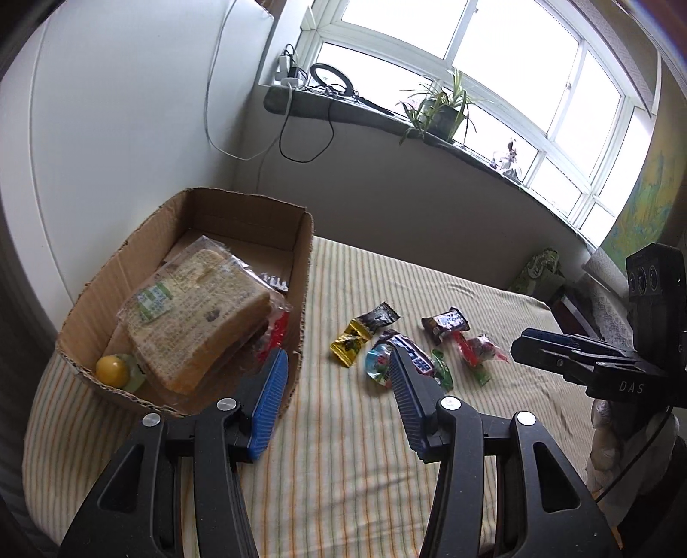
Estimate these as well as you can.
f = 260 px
<question>The surface at <478, 396> is how far from the camera, in centimetres?</question>
<answer>25.4</answer>
<question>which is deeper the surface at <401, 67> or the surface at <496, 372></question>
<answer>surface at <401, 67></answer>
<question>What's the additional depth of the surface at <521, 101> compared with the surface at <258, 183>, in centimetres?</question>
<answer>34.8</answer>
<question>camera to the surface at <208, 207> distance pls
In centimetres, please.</question>
<answer>29.5</answer>
<question>Distance from the surface at <496, 372> to the surface at <258, 183>, in centimetres?</question>
<answer>71.1</answer>
<question>Find the distance between the surface at <266, 165> and the camera. In centimetres, please.</question>
<answer>65.3</answer>
<question>What is the direct line distance between the surface at <521, 101> and the surface at <478, 396>, in centimetres?</question>
<answer>178.1</answer>
